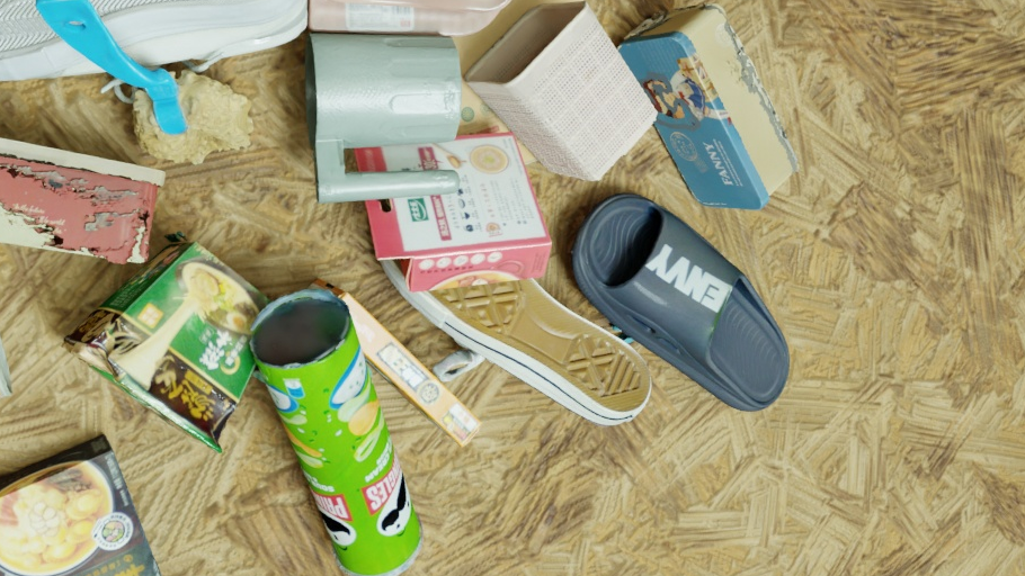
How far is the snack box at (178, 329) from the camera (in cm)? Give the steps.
Edge pixels: (66, 336), (222, 450)
Physical span ≈ 13.3 cm
Apparent span = √((222 - 66)² + (450 - 336)²) = 193 px
Focal length ≈ 1030 px
Distance from the camera = focal length × physical span / apparent span = 1030 × 13.3 / 193 = 71.0 cm
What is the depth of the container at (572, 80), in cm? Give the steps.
Edge pixels: (510, 27), (628, 152)
Physical span ≈ 13.2 cm
Apparent span = √((628 - 510)² + (152 - 27)²) = 172 px
Distance from the camera = focal length × physical span / apparent span = 1030 × 13.2 / 172 = 79.0 cm
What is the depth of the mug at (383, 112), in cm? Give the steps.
Edge pixels: (383, 34), (383, 199)
Physical span ≈ 11.8 cm
Apparent span = 199 - 34 = 165 px
Distance from the camera = focal length × physical span / apparent span = 1030 × 11.8 / 165 = 73.7 cm
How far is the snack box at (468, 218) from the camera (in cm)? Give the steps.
Edge pixels: (368, 223), (536, 202)
Physical span ≈ 12.5 cm
Apparent span = √((536 - 368)² + (223 - 202)²) = 169 px
Distance from the camera = focal length × physical span / apparent span = 1030 × 12.5 / 169 = 76.2 cm
